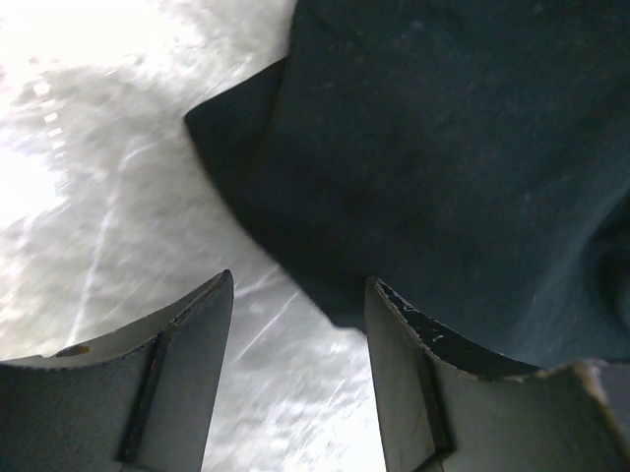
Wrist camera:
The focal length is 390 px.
Question: How much distance lies between the spot at pixel (620, 131) and the cloth at (443, 147), point to point?
Answer: 100 millimeters

Question: Guess how far the cloth at (443, 147) is from the lens.
Answer: 181 millimeters

Question: What is the direct line distance between the spot at pixel (58, 206) and the spot at pixel (625, 212)?
Answer: 282 millimeters

Question: please estimate depth for the spot at pixel (559, 254)
Answer: 202 millimeters

Question: i need the depth for the spot at pixel (283, 240)
Answer: 174 millimeters

Question: Range to the spot at pixel (58, 206)?
Answer: 133 millimeters

